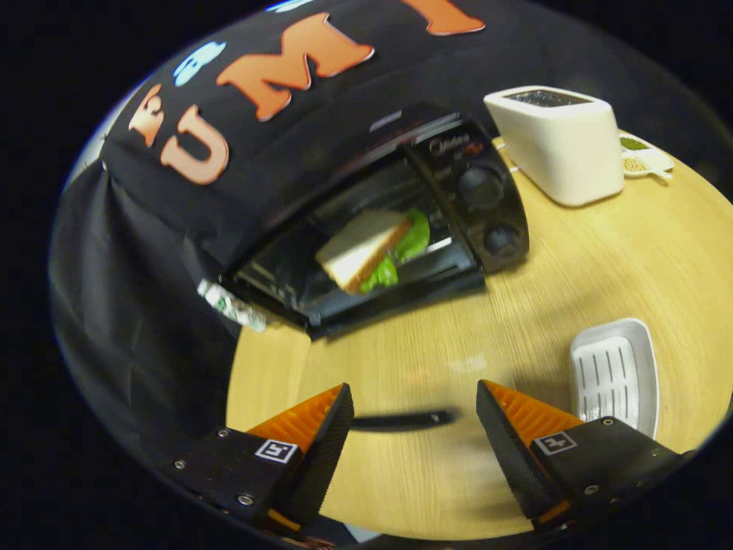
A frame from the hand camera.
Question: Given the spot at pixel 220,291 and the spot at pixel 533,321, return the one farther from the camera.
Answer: the spot at pixel 220,291

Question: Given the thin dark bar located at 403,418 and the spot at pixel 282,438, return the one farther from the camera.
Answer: the thin dark bar located at 403,418

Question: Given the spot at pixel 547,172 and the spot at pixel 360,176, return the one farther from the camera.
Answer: the spot at pixel 547,172

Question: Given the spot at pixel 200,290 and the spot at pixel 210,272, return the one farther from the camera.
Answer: the spot at pixel 210,272

